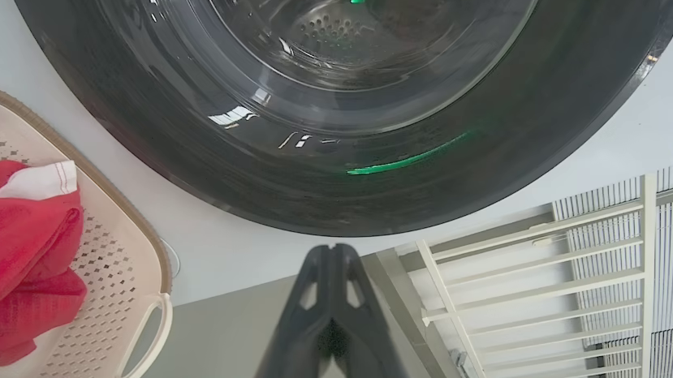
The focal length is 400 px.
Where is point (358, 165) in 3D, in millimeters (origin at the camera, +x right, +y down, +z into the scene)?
(23, -23, 403)

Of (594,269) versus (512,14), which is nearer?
(512,14)

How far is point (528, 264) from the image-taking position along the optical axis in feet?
5.418

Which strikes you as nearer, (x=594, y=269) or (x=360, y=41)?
(x=360, y=41)

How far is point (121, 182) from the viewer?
44.8 centimetres

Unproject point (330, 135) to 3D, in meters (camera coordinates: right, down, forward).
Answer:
(-0.006, -0.053, 0.406)

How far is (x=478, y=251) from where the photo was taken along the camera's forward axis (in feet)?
5.488

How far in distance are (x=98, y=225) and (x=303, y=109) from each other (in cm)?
28.3

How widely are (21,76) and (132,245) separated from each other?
0.215m

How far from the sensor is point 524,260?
5.419 ft

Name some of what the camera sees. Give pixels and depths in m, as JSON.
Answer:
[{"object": "white railing", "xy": [541, 289], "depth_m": 1.702}, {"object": "basket", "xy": [136, 249], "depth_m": 0.475}]

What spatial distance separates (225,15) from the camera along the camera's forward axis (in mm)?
367

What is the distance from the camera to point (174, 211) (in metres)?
0.460

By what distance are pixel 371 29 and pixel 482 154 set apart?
6.14 inches

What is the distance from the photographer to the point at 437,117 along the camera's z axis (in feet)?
1.253

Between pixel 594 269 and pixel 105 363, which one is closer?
pixel 105 363

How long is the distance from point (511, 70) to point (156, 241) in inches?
16.65

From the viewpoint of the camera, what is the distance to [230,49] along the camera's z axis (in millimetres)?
382
